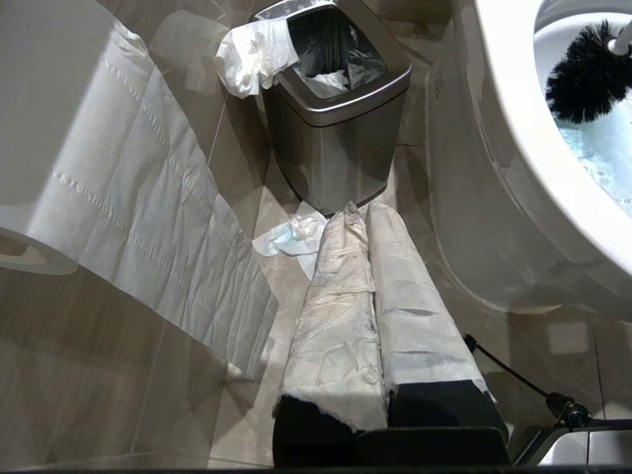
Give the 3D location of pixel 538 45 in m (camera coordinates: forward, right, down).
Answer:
(0.535, 0.281, -0.241)

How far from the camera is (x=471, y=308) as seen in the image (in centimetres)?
74.5

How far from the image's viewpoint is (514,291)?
0.582 meters

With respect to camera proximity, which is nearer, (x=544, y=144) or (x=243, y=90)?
(x=544, y=144)

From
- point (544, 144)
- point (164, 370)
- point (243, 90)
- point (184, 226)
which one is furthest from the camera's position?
point (243, 90)

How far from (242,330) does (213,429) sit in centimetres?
33.5

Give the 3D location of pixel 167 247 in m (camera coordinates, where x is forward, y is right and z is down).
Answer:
(0.243, -0.082, 0.006)

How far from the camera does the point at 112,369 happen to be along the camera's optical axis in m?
0.377

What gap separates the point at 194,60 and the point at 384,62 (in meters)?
0.260

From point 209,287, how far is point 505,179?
0.286m

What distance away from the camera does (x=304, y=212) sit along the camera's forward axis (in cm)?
82.7

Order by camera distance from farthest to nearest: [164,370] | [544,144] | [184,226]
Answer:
[164,370], [544,144], [184,226]

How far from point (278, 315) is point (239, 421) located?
0.602ft

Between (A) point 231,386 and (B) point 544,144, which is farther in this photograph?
(A) point 231,386

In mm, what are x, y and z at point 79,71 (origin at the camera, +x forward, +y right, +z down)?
(169, -92, -64)

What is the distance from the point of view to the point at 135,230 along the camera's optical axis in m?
0.208

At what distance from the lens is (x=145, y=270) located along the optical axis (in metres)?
0.224

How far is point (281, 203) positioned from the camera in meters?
0.864

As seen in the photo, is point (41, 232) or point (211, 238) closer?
point (41, 232)

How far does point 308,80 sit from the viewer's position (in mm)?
619

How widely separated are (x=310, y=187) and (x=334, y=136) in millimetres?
151

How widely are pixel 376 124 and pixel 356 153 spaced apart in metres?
0.061

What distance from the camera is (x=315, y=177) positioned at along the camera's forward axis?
71.4 cm
